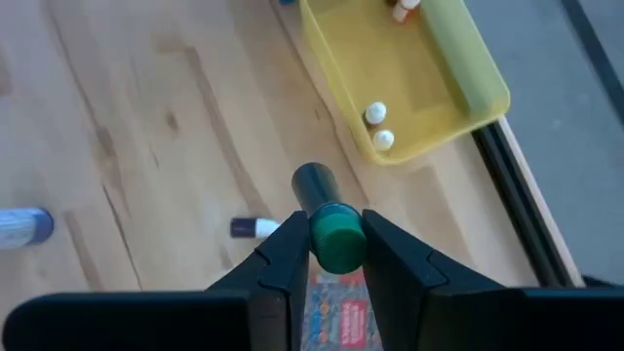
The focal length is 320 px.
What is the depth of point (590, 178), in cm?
117.5
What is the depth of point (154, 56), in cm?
31.7
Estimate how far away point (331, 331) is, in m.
0.260
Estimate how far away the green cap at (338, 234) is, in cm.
9.3
